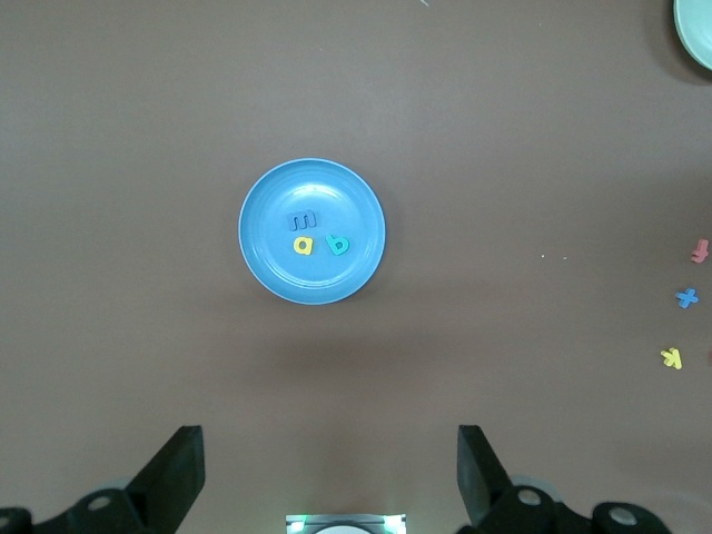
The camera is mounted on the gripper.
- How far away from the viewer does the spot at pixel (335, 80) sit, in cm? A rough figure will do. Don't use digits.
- Fifty-seven centimetres.
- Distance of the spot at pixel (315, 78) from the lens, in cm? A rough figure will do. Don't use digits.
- Fifty-seven centimetres.
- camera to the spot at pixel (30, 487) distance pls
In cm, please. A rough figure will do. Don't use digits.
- Sixty-eight centimetres.
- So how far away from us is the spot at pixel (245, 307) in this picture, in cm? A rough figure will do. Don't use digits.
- Sixty-two centimetres.
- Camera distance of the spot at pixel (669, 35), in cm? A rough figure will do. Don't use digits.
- Fifty-six centimetres.
